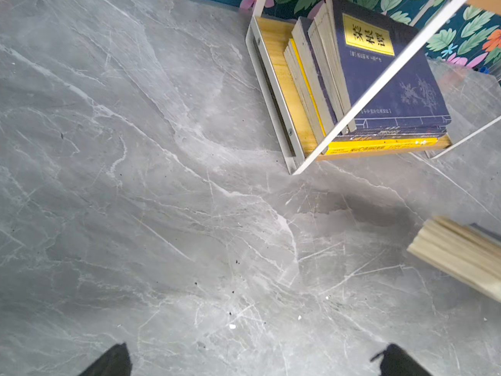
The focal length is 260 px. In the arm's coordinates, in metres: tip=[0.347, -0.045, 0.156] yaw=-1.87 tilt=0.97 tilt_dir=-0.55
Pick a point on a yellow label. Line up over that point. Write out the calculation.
Yellow label: at (365, 35)
Spot straight below the gripper: (196, 355)
Offset right in the picture: about 0.143 m
Offset up in the picture: about 0.299 m
Picture right, in the arm's axes = (cos(yaw), sin(yaw)) = (cos(-1.87), sin(-1.87)) = (-0.295, -0.956)
Picture up, in the arm's axes = (-sin(yaw), cos(yaw)) = (0.956, -0.295)
Move = offset right * picture right + offset up * picture up = 0.143 * (-0.295, -0.956) + 0.299 * (0.956, -0.295) = (0.244, -0.225) m
Target = tip + move = (0.347, -0.045) + (0.244, -0.225) = (0.591, -0.270) m
Distance to move = sqrt(0.244^2 + (-0.225)^2) = 0.332 m
Lined up before the move (within 0.02 m)? 0.332 >= 0.02, so no
